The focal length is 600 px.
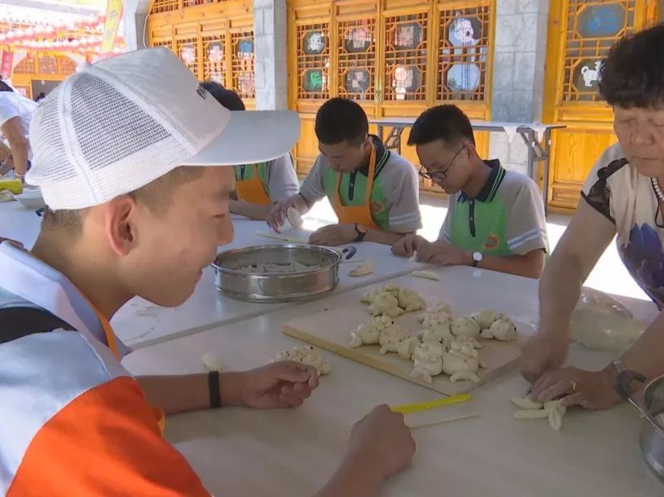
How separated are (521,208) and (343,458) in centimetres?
178

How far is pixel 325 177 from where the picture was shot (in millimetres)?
3322

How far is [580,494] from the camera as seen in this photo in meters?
0.86

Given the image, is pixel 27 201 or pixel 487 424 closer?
pixel 487 424

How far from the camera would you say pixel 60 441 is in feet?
2.06

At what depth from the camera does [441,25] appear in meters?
7.17

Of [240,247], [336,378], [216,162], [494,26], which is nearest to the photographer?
[216,162]

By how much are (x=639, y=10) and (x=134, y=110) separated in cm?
624

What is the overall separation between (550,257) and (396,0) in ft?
22.0

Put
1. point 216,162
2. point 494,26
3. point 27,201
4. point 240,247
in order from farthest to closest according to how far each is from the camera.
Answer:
point 494,26, point 27,201, point 240,247, point 216,162

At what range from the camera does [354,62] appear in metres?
8.18

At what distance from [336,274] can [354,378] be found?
2.21 feet

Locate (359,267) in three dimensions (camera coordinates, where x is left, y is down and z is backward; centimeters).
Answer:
(-10, 7, -210)

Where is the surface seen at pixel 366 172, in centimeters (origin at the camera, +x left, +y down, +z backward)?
(-18, -39, -306)

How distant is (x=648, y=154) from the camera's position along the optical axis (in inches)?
51.0

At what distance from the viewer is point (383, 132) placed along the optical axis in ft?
26.6

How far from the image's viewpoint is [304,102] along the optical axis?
8998 mm

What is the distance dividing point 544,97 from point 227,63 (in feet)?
17.8

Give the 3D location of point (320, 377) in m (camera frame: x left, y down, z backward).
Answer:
(0.02, 0.28, -1.29)

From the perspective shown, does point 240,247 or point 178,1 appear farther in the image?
point 178,1

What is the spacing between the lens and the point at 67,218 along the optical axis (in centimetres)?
84

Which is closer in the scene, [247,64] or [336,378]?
[336,378]

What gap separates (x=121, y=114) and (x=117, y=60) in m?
0.12
